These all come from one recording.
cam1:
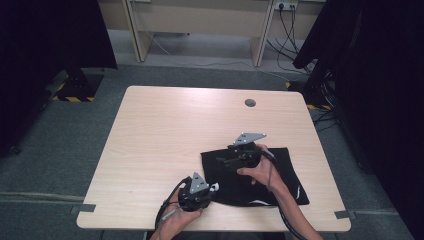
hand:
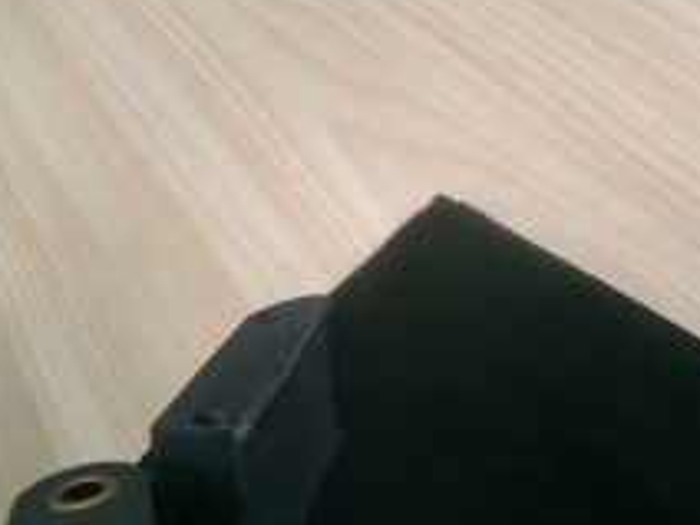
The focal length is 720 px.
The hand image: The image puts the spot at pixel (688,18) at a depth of 22.8 cm.
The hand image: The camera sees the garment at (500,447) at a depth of 16.0 cm.
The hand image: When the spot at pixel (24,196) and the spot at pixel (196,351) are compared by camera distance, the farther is the spot at pixel (24,196).
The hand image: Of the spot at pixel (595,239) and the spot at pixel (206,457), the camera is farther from the spot at pixel (595,239).
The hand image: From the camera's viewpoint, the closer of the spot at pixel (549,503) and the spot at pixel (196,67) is the spot at pixel (549,503).
